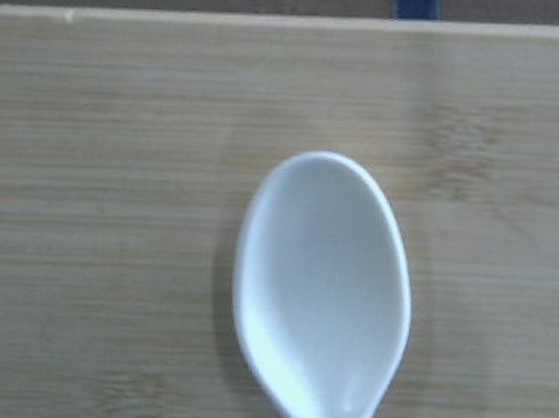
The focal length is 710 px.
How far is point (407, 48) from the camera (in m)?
0.138
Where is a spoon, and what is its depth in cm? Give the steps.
Pixel: (319, 275)
Edges: (237, 327), (408, 327)
Size in the image = 408 − 237 = 171 px
Real size ≈ 3.3 cm
Distance from the camera = focal length × real size ÷ size in the image = 710 × 3.3 ÷ 171 = 13.7 cm
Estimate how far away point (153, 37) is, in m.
0.139
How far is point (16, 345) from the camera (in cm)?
14.6
